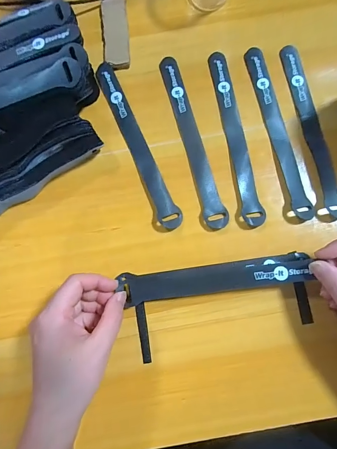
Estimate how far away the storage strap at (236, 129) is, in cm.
33.0
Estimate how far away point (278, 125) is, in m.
0.324
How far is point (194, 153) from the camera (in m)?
0.329
